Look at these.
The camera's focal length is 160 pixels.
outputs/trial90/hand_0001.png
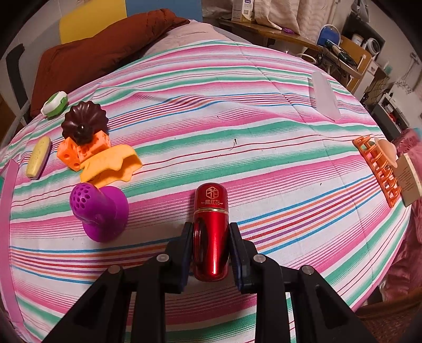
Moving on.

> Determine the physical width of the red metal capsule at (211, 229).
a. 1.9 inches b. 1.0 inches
b. 1.0 inches
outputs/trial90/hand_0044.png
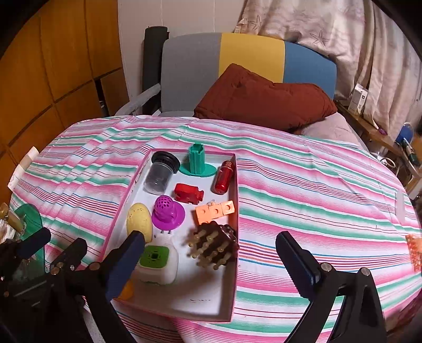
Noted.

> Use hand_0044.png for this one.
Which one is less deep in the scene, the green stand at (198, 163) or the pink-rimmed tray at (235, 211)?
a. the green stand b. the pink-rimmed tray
b. the pink-rimmed tray
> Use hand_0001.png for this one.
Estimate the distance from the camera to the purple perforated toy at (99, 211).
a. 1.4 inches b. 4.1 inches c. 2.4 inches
b. 4.1 inches
